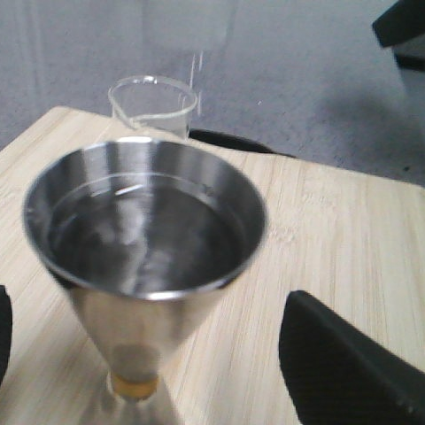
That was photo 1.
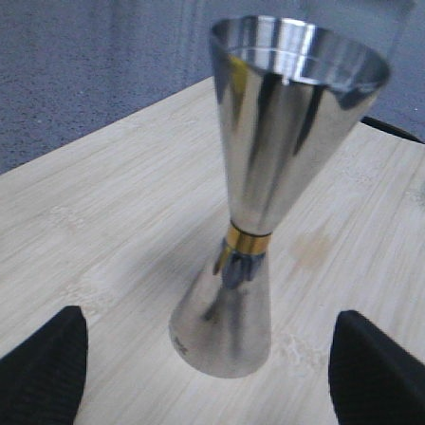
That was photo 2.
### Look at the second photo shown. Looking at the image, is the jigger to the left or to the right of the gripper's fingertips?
Right

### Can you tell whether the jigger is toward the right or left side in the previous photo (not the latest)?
Left

